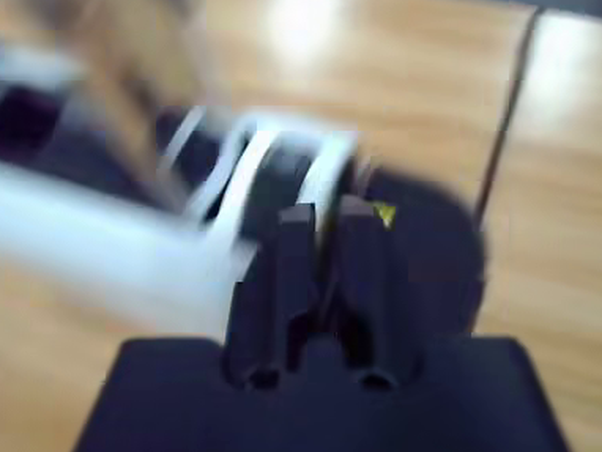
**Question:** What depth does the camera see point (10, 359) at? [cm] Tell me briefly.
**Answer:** Around 40.1 cm.

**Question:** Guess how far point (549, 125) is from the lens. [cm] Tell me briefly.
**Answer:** Depth: 42.3 cm.

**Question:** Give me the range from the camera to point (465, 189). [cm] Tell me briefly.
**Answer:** It's roughly 40.9 cm from the lens.

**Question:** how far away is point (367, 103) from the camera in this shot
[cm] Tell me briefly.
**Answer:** Close to 45.6 cm.

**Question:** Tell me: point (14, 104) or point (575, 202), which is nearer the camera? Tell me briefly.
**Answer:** Point (14, 104) is closer.

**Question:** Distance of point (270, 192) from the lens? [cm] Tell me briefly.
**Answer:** Around 18.5 cm.

